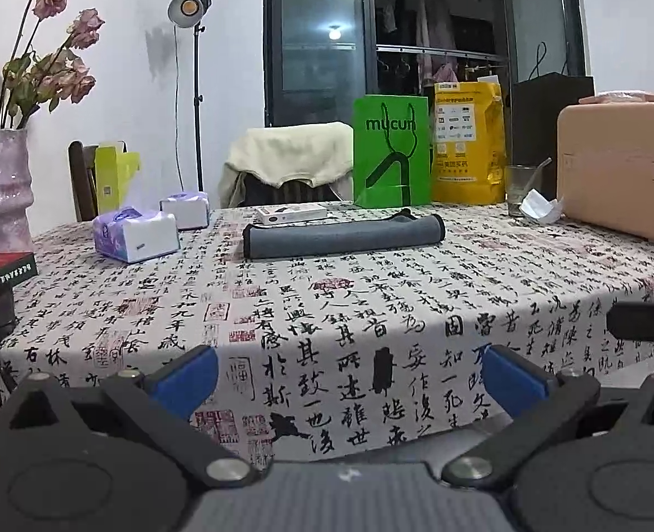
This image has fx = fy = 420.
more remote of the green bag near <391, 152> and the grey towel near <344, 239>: green bag
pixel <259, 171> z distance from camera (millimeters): 1695
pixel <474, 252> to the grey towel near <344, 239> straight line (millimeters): 184
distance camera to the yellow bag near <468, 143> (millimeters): 945
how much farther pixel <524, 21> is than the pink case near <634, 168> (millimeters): 1845
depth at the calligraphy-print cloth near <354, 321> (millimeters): 359
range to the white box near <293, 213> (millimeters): 837
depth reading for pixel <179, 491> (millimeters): 53
